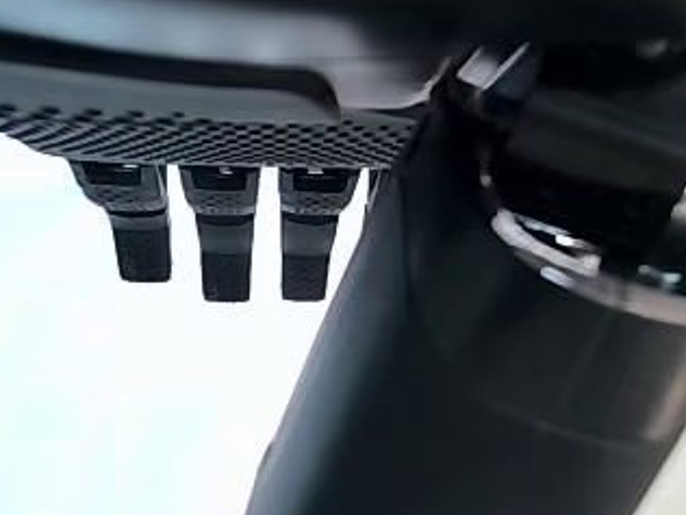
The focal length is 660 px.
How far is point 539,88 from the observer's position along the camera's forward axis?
5.6cm

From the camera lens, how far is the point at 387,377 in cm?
5.6

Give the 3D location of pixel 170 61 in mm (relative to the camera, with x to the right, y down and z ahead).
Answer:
(-15, -17, 57)

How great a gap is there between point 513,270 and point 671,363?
15 millimetres

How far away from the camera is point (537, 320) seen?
0.052m

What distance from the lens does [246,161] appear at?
0.085 m

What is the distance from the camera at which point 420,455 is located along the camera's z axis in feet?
0.187

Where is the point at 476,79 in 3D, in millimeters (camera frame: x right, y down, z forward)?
(11, -15, 60)

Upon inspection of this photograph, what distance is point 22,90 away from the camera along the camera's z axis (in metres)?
0.061

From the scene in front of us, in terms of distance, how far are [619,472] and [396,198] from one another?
30mm

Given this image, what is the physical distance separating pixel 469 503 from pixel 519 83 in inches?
1.41

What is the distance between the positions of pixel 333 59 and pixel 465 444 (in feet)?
0.113

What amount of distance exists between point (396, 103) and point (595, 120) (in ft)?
0.061

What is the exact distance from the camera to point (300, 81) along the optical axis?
0.060 m

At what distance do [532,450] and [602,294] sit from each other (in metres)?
0.014

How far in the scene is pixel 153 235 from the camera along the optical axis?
0.156 meters

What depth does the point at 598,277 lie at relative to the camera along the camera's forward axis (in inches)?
2.09

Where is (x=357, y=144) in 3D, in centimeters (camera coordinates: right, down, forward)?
(0.1, -1.3, 7.8)
